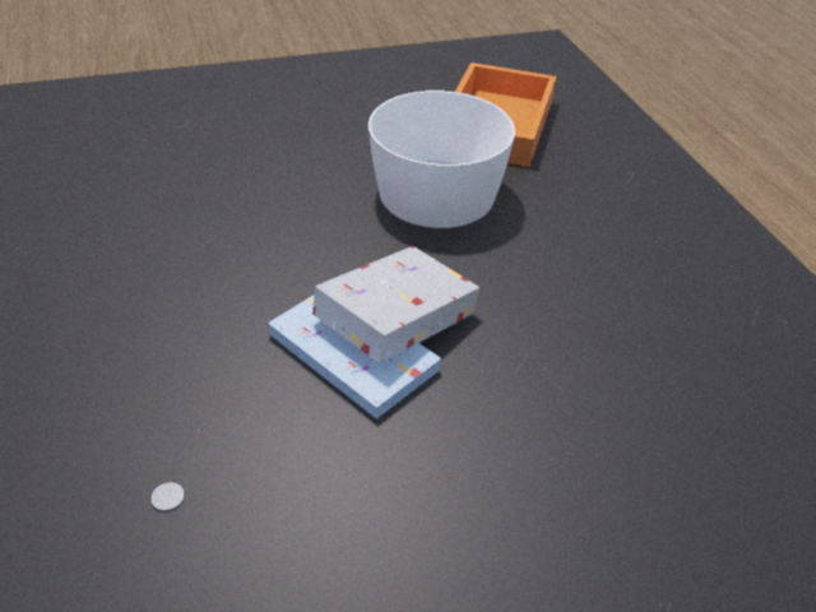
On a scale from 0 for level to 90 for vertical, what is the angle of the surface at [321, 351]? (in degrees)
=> 0°
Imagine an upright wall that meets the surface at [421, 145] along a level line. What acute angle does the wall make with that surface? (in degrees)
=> 11°
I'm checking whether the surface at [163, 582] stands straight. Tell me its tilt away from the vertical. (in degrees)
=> 90°
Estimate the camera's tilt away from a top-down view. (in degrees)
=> 48°
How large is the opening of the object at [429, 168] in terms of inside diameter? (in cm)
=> 14.7 cm
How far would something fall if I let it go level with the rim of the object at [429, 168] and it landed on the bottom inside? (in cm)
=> 8.1 cm
